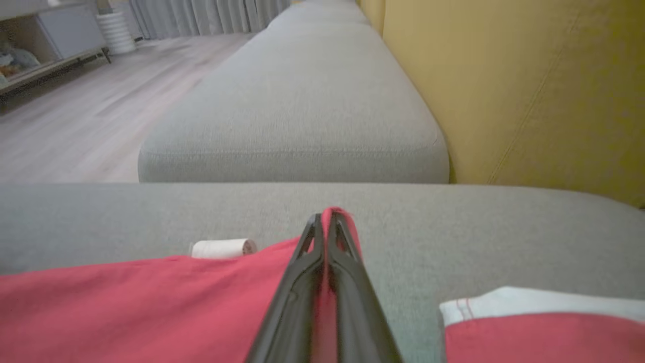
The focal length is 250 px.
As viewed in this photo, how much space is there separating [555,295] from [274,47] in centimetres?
87.3

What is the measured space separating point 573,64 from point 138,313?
0.438 m

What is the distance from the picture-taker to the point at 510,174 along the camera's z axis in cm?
35.0

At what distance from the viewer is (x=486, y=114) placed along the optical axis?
1.159 ft

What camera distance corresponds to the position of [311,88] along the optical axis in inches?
19.37

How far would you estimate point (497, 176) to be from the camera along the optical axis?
361 millimetres

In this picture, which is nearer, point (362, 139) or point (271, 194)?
point (271, 194)

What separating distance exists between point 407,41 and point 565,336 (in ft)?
2.725

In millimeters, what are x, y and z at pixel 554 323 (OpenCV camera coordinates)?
(109, 57, 112)

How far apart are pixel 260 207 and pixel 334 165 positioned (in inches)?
6.99

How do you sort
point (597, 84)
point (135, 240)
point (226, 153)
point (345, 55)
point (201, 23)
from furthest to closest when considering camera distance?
point (201, 23) > point (345, 55) > point (226, 153) > point (597, 84) > point (135, 240)

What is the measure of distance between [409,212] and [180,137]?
1.263ft

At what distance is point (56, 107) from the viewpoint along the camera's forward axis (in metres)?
1.524

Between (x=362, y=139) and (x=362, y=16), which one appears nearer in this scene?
(x=362, y=139)

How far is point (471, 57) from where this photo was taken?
0.383 m

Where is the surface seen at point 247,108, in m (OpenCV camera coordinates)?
(-0.136, -0.169, 0.446)

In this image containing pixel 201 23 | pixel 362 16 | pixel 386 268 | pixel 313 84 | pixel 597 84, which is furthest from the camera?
pixel 201 23

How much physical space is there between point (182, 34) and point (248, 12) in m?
0.908

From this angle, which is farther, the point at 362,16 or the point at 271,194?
the point at 362,16

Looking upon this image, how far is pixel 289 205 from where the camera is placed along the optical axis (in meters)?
0.245

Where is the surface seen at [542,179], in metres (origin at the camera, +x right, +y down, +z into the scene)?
(0.306, -0.031, 0.338)

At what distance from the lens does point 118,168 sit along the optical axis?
0.979 m

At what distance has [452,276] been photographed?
0.576 feet
